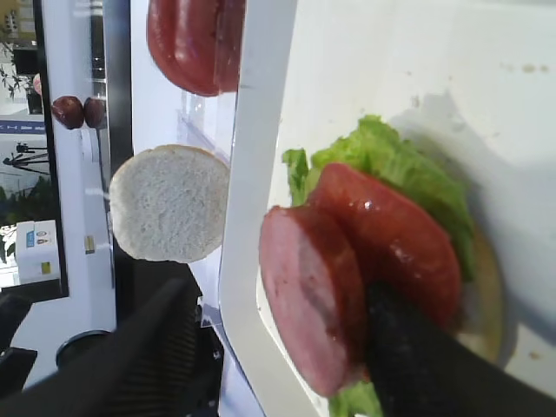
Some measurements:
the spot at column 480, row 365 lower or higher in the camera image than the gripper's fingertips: lower
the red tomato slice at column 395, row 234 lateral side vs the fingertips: right
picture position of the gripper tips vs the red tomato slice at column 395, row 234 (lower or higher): lower
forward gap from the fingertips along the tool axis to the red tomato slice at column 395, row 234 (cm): 1
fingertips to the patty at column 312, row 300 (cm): 1
